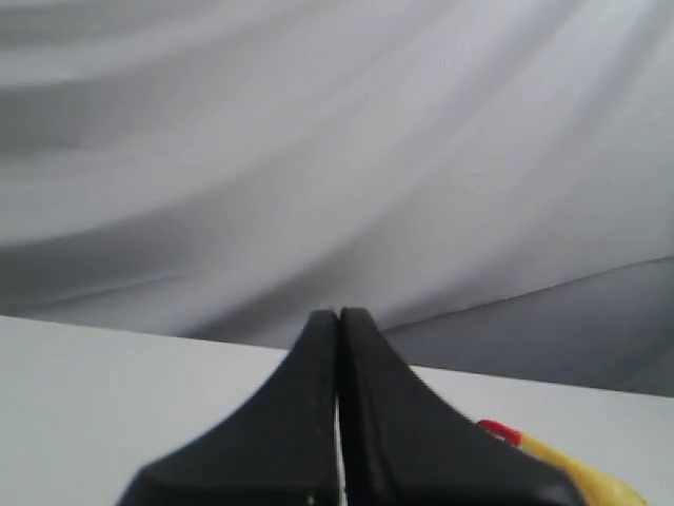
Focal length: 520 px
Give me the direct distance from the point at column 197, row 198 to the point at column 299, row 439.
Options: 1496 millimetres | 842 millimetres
842 millimetres
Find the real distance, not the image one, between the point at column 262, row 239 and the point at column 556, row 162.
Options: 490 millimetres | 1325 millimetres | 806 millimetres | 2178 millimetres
490 millimetres
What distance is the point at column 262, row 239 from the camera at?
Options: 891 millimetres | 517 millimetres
891 millimetres
